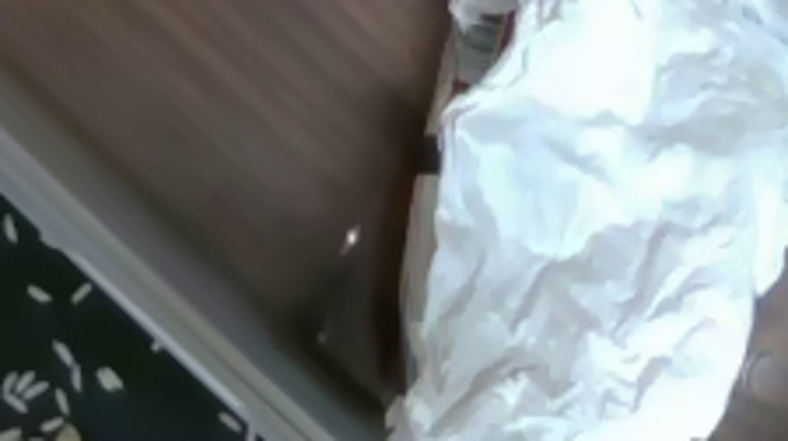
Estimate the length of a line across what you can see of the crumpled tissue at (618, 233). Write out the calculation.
Actual size ≈ 8.0 cm
Opposite edges: (438, 138), (753, 305)
Size in pixels = √((753 - 438)² + (305 - 138)²) = 357 px
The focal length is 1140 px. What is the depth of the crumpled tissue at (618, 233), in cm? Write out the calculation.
Depth = focal length · actual size / size in pixels = 1140 · 8.0 / 357 = 25.5 cm
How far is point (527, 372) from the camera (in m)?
0.237
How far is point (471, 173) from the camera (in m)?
0.251
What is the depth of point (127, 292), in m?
0.200
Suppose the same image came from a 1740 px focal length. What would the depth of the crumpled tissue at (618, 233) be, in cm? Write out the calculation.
Depth = focal length · actual size / size in pixels = 1740 · 8.0 / 357 = 39.0 cm
